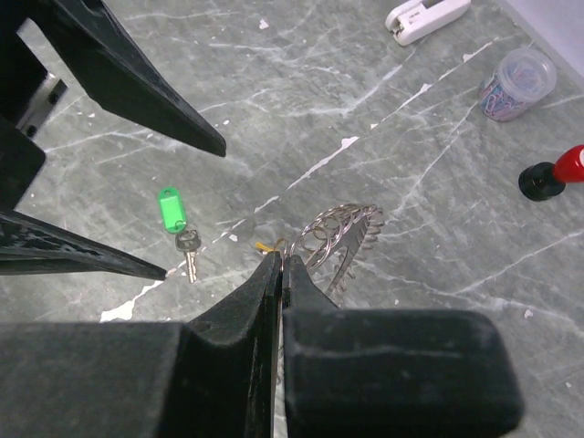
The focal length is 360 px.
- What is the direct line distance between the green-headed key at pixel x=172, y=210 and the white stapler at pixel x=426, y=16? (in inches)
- 14.2 inches
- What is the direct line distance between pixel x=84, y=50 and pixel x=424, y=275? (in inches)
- 13.4 inches
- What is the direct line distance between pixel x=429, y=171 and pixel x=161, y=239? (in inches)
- 11.7 inches
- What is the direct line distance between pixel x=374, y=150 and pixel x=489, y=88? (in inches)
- 5.8 inches
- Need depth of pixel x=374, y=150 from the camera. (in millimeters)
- 400 millimeters
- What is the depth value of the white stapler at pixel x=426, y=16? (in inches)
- 16.3 inches
